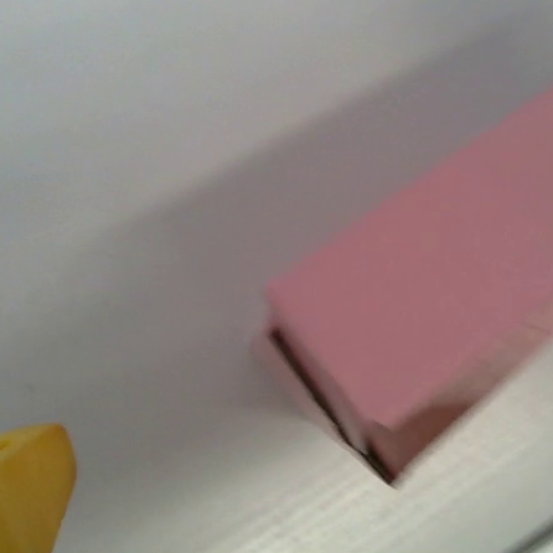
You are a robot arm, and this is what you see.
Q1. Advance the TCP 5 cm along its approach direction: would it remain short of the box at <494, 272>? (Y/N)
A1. N

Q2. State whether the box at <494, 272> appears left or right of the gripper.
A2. right

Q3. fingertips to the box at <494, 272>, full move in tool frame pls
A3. 3.7 cm right / 2.4 cm up / 2.9 cm forward

